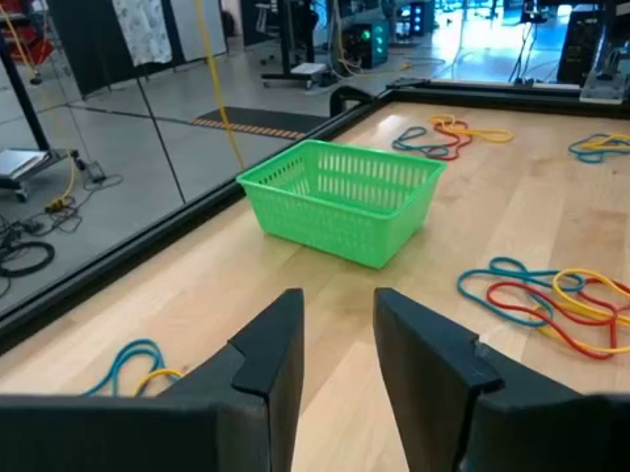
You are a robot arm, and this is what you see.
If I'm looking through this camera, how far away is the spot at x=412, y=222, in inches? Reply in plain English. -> From where the picture was taken, the spot at x=412, y=222 is about 14.0 in away.
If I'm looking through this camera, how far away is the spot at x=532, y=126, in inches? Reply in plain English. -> The spot at x=532, y=126 appears at a camera distance of 23.5 in.
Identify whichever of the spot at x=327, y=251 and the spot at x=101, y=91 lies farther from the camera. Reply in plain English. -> Of the two, the spot at x=327, y=251 and the spot at x=101, y=91, the farther is the spot at x=101, y=91.
